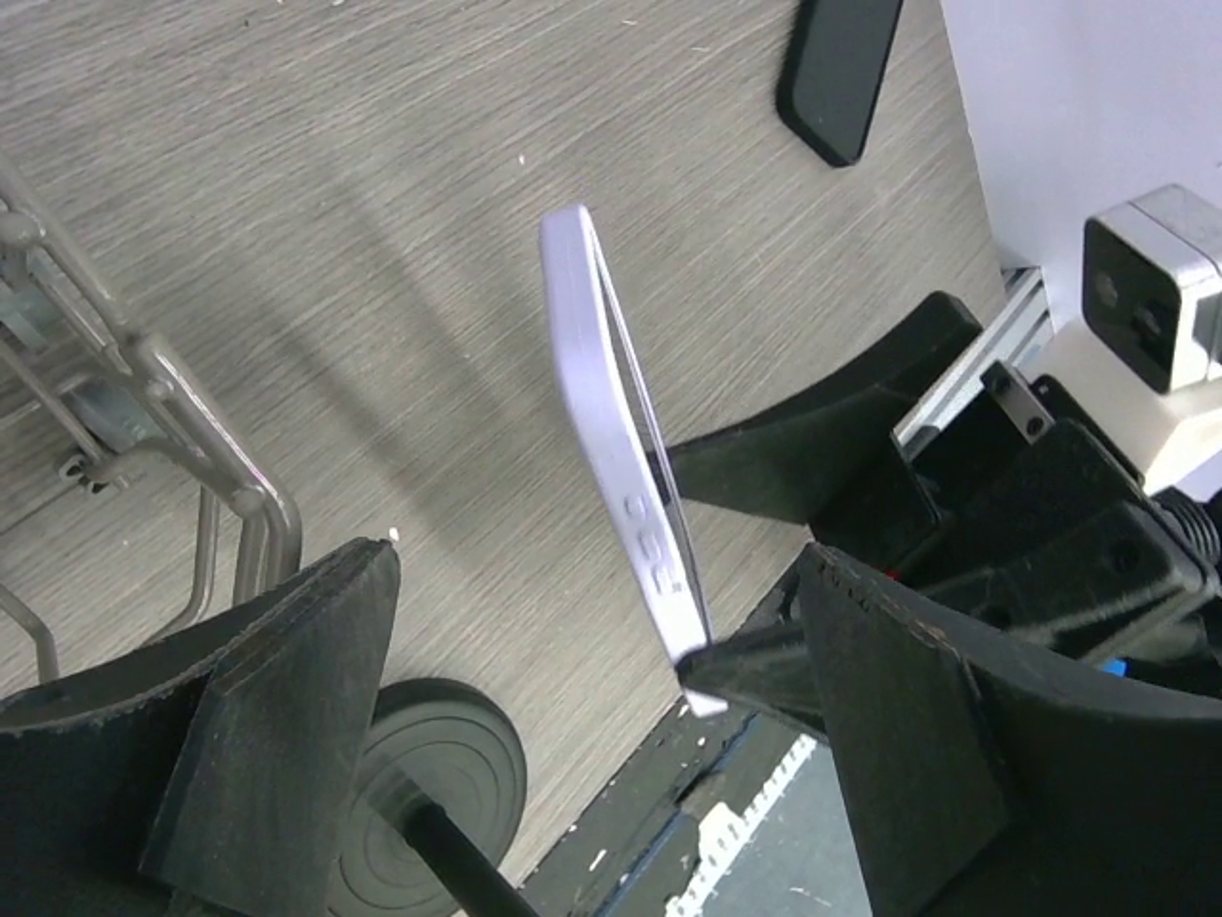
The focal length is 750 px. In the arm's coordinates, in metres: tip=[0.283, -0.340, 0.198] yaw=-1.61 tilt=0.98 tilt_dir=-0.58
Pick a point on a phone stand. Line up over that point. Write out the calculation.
Phone stand: pixel (436, 782)
Where the gripper would land: (318, 477)
Error right in the picture ≈ 0.041 m
Error up in the picture ≈ -0.132 m
Picture right, in the arm's axes = (cos(yaw), sin(yaw)) = (cos(-1.61), sin(-1.61)) = (-0.039, -0.999)
Picture up, in the arm's axes = (-sin(yaw), cos(yaw)) = (0.999, -0.039)
Move = error right × picture right + error up × picture up = 0.041 × (-0.039, -0.999) + (-0.132) × (0.999, -0.039) = (-0.133, -0.036) m
Goal = tip + move = (0.283, -0.340) + (-0.133, -0.036) = (0.150, -0.376) m
Length of the move = √((-0.133)² + (-0.036)²) = 0.138 m
Lined up before the move (within 0.02 m)? 0.138 ≥ 0.02, so no
